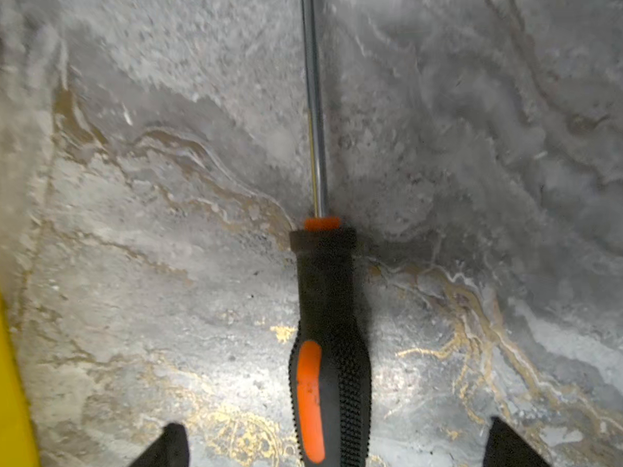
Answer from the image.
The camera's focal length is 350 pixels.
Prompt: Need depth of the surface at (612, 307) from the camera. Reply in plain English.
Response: From the viewpoint of this photo, the surface at (612, 307) is 125 mm away.

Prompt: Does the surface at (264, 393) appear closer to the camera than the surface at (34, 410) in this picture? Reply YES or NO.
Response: YES.

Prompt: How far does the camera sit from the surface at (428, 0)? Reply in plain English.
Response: Along the camera's viewing axis, the surface at (428, 0) is 128 mm out.

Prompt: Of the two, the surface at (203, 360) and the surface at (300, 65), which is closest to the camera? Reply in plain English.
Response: Of the surface at (203, 360) and the surface at (300, 65), the lower depth value goes to the surface at (300, 65).

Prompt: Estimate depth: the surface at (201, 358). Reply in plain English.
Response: The distance from the camera to the surface at (201, 358) comes out to 163 mm.

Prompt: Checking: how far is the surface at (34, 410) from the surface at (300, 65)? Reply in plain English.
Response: distance from the surface at (34, 410) to the surface at (300, 65) is roughly 201 mm

